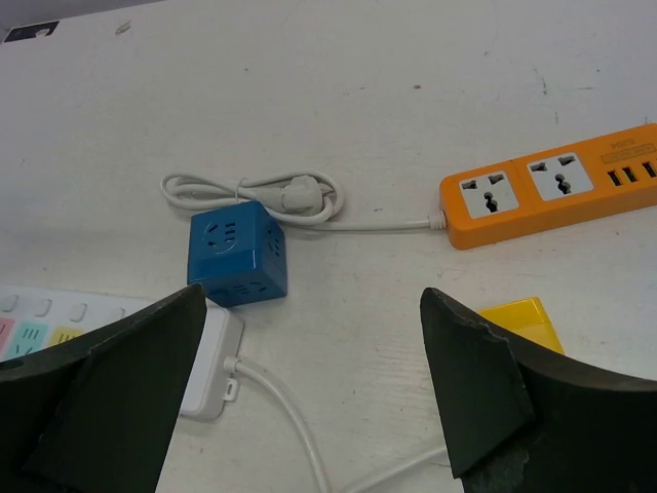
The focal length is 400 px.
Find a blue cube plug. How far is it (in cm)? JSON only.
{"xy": [236, 259], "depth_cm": 28.6}
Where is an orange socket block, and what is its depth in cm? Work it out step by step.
Position in the image: (601, 177)
Edges: (545, 151), (563, 225)
Apparent size = √((563 − 545)² + (225 − 151)²) = 76 px
Physical size ≈ 5.5 cm
Depth = focal length × physical size / apparent size = 400 × 5.5 / 76 = 28.9 cm
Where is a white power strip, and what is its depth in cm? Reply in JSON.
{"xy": [39, 318], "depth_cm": 35.0}
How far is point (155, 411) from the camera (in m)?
0.108
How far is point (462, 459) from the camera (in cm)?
10.5
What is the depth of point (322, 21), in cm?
47.4
